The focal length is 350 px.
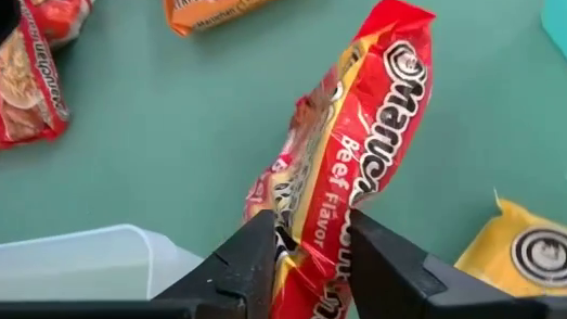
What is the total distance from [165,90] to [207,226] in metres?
0.126

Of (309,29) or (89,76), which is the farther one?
(89,76)

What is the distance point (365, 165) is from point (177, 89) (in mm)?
222

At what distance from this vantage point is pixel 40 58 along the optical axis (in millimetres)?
299

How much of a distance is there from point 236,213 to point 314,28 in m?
0.142

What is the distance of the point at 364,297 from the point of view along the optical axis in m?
0.086

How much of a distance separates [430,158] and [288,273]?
131mm

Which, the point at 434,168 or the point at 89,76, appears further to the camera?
the point at 89,76

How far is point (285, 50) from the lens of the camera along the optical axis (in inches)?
10.21

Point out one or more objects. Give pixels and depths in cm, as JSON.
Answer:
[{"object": "red noodle packet", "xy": [345, 192], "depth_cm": 9.8}]

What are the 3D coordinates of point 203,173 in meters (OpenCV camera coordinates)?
(-0.055, 0.010, 0.245)

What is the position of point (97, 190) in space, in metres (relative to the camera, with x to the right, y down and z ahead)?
(-0.146, 0.024, 0.276)

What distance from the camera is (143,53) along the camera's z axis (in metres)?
0.317

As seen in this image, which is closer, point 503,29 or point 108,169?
point 503,29

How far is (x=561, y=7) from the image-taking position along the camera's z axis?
0.170 meters

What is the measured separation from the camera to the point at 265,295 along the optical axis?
0.245ft

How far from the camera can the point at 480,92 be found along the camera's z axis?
7.75 inches

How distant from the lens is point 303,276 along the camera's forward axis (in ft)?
0.310
